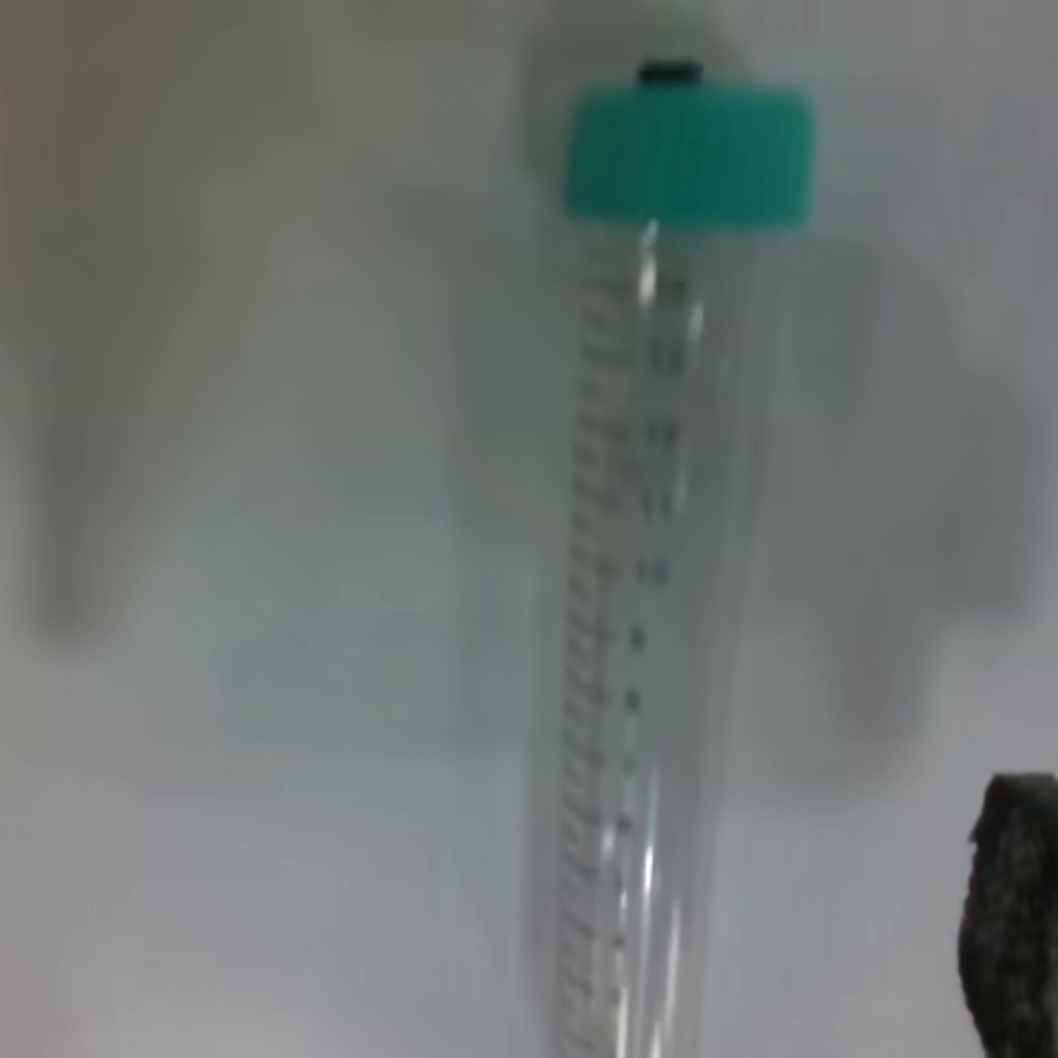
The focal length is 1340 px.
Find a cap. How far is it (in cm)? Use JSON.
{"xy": [691, 153], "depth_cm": 10.8}
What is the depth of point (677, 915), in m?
0.141
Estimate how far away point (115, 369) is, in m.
0.129
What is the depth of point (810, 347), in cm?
12.7
